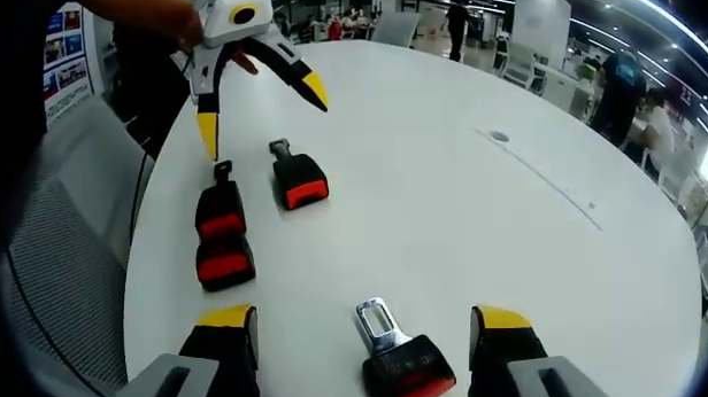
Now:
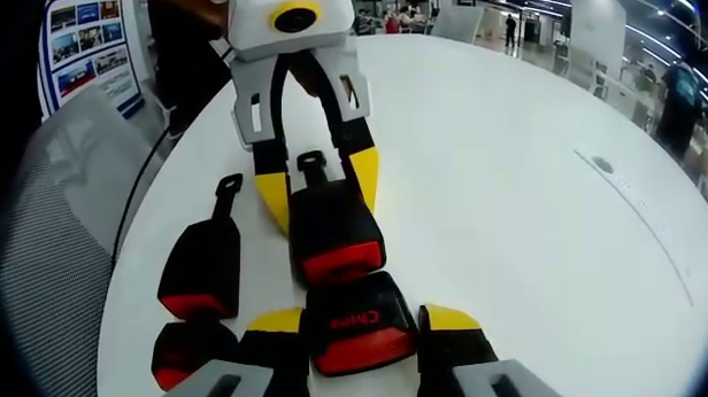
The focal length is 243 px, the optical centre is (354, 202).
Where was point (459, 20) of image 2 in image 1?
[399, 22]
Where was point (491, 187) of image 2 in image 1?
[400, 154]
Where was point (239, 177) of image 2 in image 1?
[229, 162]
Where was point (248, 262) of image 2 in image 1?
[248, 207]
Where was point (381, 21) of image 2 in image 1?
[324, 25]
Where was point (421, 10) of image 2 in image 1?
[364, 13]
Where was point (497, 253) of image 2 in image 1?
[401, 187]
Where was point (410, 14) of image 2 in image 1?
[353, 17]
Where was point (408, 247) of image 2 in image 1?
[345, 187]
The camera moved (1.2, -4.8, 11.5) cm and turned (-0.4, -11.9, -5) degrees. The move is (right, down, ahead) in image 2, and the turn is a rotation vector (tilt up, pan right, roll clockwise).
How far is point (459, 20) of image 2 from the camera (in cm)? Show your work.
Same point in image 1: (399, 22)
Lens distortion: too large to triangulate
Estimated depth: about 111.8 cm
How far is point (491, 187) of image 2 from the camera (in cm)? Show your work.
Same point in image 1: (400, 154)
Lens distortion: too large to triangulate
Estimated depth: about 19.5 cm
